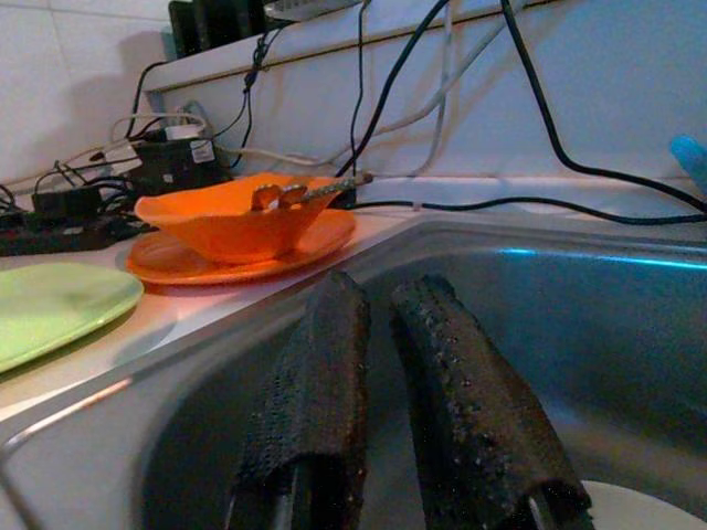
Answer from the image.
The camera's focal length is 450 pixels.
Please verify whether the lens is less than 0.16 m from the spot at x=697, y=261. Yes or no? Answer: no
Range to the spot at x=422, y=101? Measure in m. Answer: From the look of it, the spot at x=422, y=101 is 0.463 m from the camera.
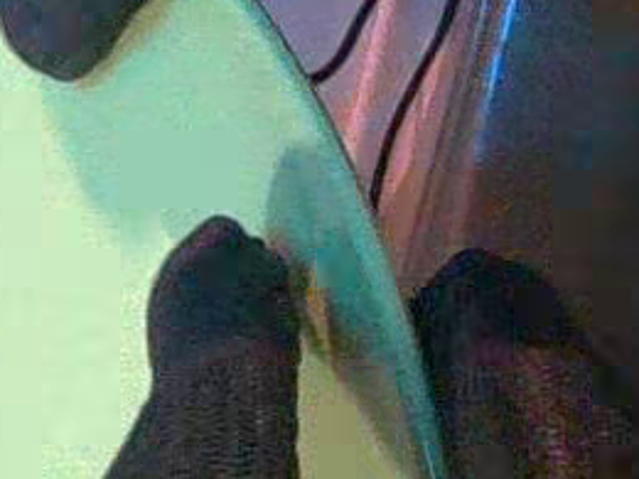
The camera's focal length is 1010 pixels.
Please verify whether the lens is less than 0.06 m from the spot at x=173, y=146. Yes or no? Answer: no
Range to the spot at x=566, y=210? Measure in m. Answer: From the look of it, the spot at x=566, y=210 is 0.420 m from the camera.
